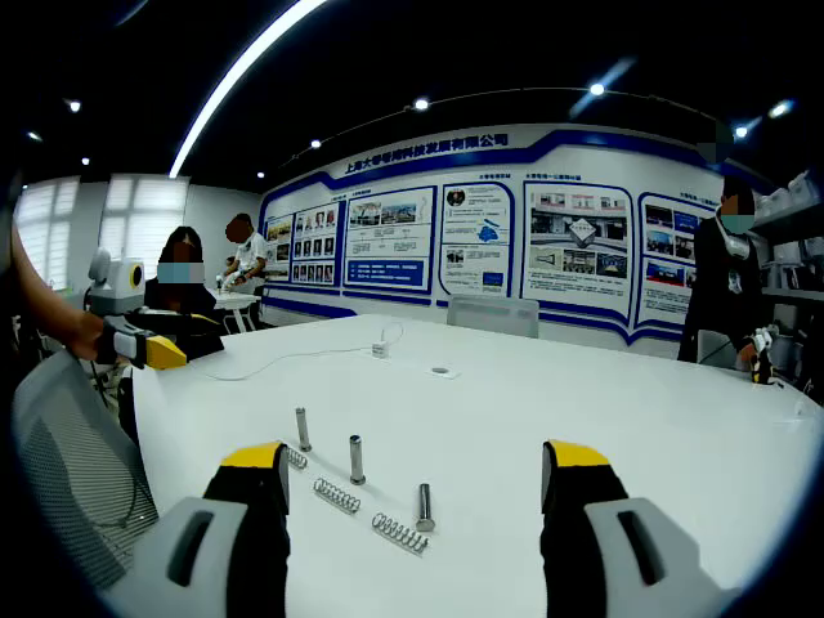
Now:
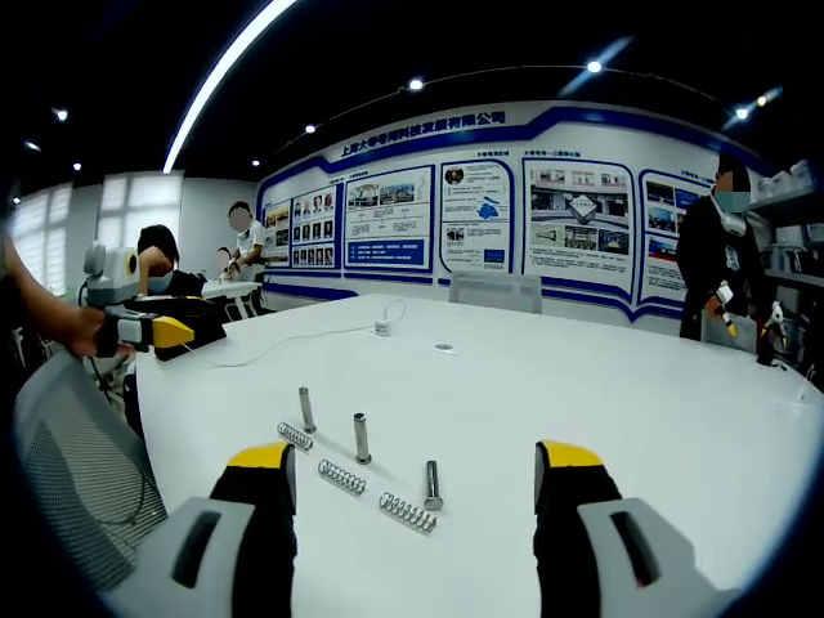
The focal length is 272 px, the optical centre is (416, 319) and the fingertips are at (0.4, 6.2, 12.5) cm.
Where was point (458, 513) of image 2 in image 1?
[450, 534]
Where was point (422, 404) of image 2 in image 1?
[417, 427]
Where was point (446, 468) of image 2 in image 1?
[437, 490]
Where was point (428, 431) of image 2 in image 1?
[421, 453]
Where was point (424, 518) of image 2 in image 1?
[416, 539]
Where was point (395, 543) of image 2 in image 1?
[387, 562]
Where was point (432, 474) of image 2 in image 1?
[425, 497]
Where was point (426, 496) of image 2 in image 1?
[418, 517]
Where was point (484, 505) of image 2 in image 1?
[476, 526]
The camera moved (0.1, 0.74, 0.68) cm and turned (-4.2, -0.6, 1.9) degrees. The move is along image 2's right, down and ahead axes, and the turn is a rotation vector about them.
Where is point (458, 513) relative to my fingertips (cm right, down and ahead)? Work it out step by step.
Same point in image 1: (450, 534)
Lens distortion: too large to triangulate
Depth by eye ~ 18.9 cm
Right of the camera ~ 3.6 cm
Down from the camera ~ 16.8 cm
Offset = (right, down, depth) - fingertips = (3.6, 16.8, 18.9) - (0.4, 6.2, 12.5) = (3.2, 10.6, 6.4) cm
Is that point where the fingertips would close? no
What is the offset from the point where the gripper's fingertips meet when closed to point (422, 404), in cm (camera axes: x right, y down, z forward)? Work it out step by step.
Same point in image 1: (417, 427)
Lens distortion: small
With the camera's turn undone = (417, 427) rotated by (4.2, 0.6, -1.9) degrees = (423, 404)
Shift in x = 423 - 422 = 1 px, too small to triangulate
Depth by eye ~ 37.7 cm
Right of the camera ~ 0.9 cm
Down from the camera ~ 12.3 cm
Offset = (right, down, depth) - fingertips = (0.9, 12.3, 37.7) - (0.4, 6.2, 12.5) = (0.5, 6.1, 25.2) cm
Is that point where the fingertips would close? no
